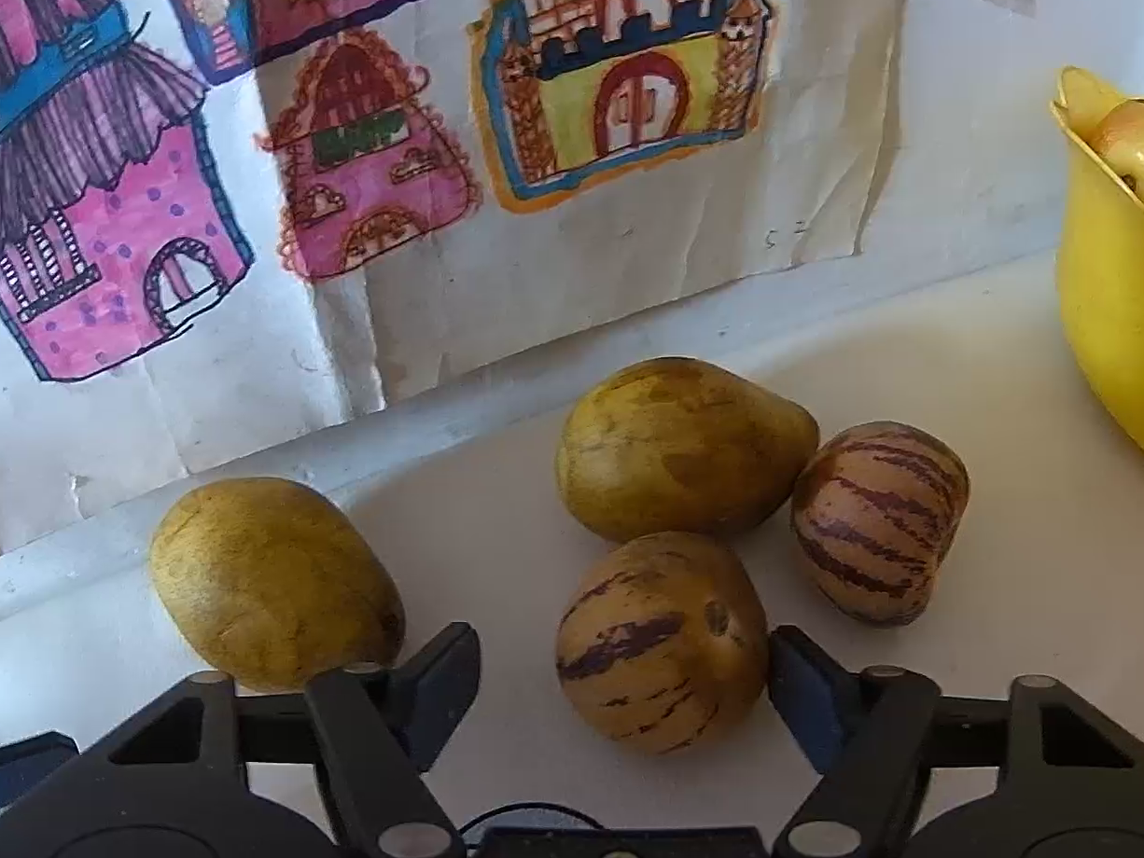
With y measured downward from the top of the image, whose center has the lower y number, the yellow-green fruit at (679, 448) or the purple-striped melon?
the yellow-green fruit
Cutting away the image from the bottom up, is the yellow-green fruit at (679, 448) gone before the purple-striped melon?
no
